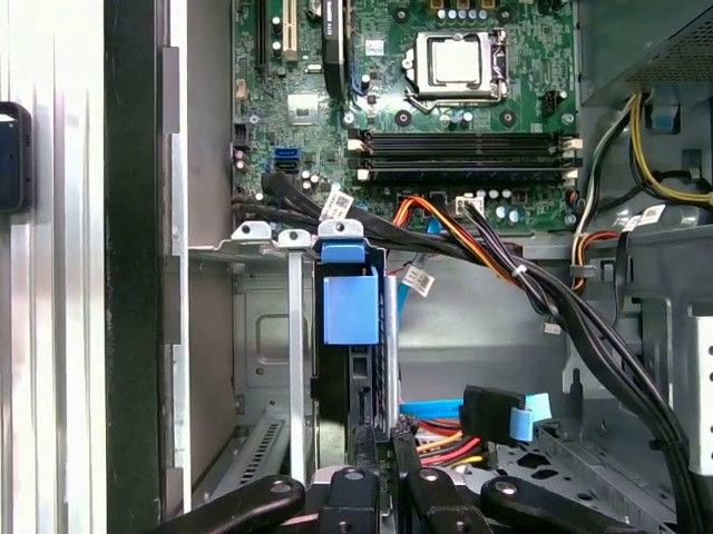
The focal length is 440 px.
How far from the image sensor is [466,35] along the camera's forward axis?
30.9 centimetres

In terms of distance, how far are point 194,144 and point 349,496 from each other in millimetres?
189

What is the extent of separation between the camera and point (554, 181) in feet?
1.020

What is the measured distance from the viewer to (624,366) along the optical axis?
0.732 feet

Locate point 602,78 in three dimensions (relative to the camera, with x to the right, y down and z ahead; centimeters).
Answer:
(16.8, -13.2, 29.8)

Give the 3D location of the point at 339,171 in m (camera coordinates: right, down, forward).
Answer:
(-0.012, -0.070, 0.308)

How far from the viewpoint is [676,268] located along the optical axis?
8.62 inches

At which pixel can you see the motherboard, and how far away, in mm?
[446,101], 310 mm

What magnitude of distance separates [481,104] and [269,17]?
0.530 feet

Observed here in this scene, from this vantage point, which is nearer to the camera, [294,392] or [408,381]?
[294,392]

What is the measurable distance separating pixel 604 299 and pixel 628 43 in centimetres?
15.9

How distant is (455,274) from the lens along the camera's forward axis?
0.327m

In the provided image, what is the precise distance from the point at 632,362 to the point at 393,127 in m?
0.206

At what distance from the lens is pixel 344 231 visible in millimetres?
168

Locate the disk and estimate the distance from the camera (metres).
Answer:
[353,367], 0.175 metres

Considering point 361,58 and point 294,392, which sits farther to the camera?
point 361,58

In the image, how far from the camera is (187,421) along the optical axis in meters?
0.158

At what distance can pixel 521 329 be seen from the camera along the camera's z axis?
1.076 feet

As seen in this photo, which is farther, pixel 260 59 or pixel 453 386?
pixel 453 386
